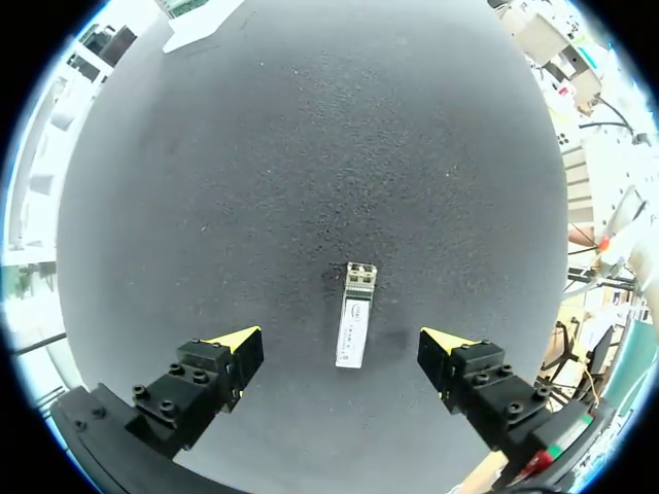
- What is the distance between the spot at (x=303, y=240) and the optical module at (x=352, y=327), measured point to point?
- approx. 4.8 cm
- the depth at the optical module at (x=352, y=327)?
- approx. 9.7 cm
- Depth reading at the spot at (x=303, y=240)?
- approx. 10.4 cm
- At what distance from the camera does the spot at (x=402, y=332) appear?
- approx. 10.4 cm
- What's the spatial distance between the spot at (x=423, y=198) and the spot at (x=380, y=112)?
- approx. 5.6 cm
- In this photo, does the spot at (x=423, y=198) lie less than 30 cm from the point the shot was taken from? (Y/N)
- Y
